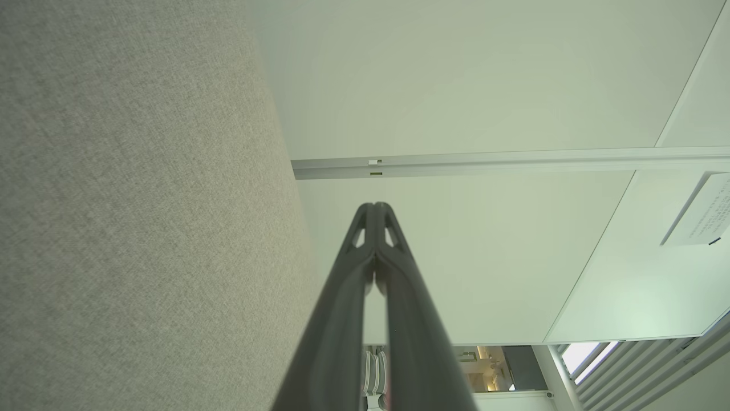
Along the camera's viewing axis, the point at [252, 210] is 12 inches out.
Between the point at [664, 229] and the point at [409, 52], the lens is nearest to the point at [409, 52].
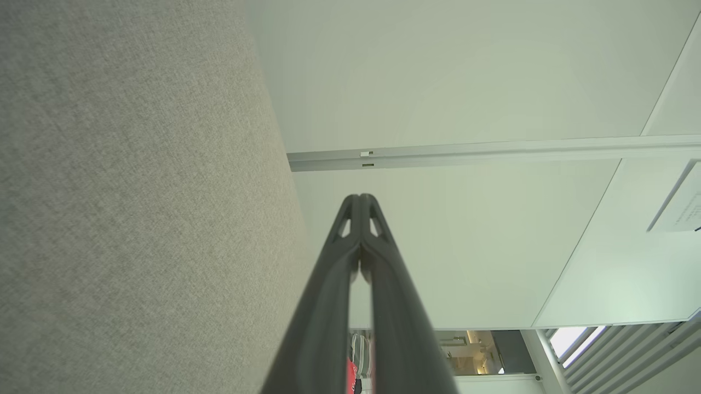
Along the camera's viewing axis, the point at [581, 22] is 21 inches out.
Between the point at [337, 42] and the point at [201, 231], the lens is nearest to the point at [201, 231].
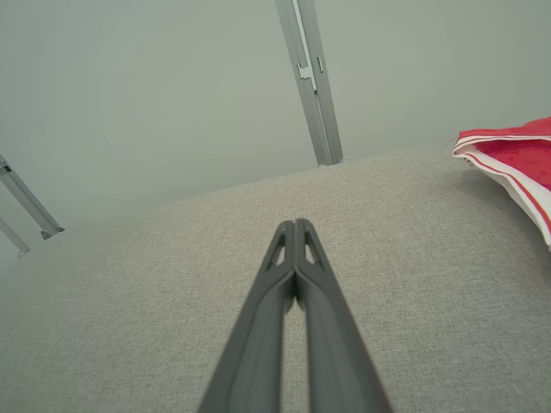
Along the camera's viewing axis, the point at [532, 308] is 7 inches out.
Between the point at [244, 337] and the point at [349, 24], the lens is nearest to the point at [244, 337].
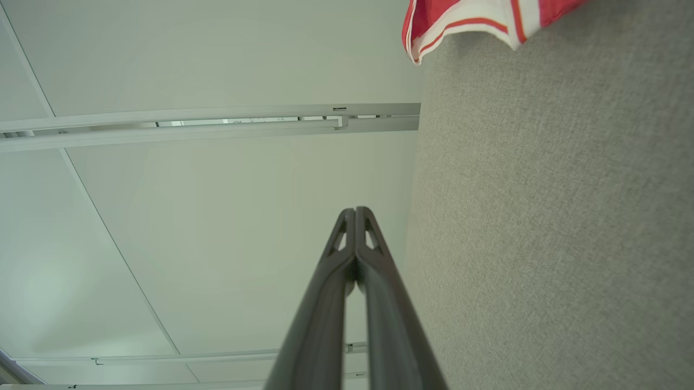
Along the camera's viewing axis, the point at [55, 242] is 33 inches out.
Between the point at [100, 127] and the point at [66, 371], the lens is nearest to the point at [100, 127].
